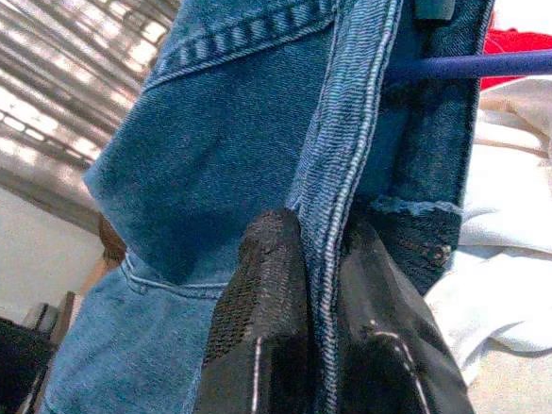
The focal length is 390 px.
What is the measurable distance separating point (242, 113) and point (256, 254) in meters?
0.073

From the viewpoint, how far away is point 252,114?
130 mm

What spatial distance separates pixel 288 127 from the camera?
5.03 inches

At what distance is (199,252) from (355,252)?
94 millimetres

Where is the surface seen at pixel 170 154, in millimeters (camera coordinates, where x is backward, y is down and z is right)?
(-138, -19, -39)

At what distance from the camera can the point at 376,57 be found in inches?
3.13

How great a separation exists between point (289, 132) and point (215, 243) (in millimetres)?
53

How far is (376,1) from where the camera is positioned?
8.8 cm

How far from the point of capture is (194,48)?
0.128 meters

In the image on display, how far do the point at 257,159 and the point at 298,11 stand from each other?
0.161ft

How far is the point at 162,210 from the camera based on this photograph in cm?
14.7

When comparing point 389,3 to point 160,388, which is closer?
point 389,3

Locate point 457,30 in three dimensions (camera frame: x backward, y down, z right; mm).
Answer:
(-111, -53, 54)

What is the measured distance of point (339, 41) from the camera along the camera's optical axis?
103mm

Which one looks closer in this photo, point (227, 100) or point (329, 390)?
point (329, 390)

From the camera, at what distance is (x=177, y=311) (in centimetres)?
14.7

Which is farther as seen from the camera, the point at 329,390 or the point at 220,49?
the point at 220,49

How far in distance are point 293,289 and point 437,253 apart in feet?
0.237

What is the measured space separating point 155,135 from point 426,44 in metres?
0.095

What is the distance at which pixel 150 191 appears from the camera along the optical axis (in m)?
0.145

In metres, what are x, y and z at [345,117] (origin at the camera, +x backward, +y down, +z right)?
(-0.079, -0.019, 0.014)
